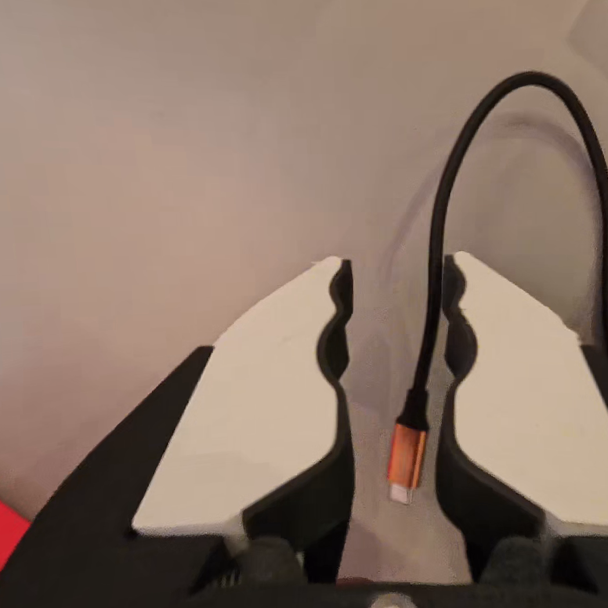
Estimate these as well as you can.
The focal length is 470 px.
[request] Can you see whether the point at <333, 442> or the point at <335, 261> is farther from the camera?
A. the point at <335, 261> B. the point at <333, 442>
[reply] A.
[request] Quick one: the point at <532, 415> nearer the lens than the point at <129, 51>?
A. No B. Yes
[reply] B.
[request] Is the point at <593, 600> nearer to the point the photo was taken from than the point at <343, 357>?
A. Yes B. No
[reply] A.
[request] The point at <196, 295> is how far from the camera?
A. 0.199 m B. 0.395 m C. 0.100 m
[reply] A.
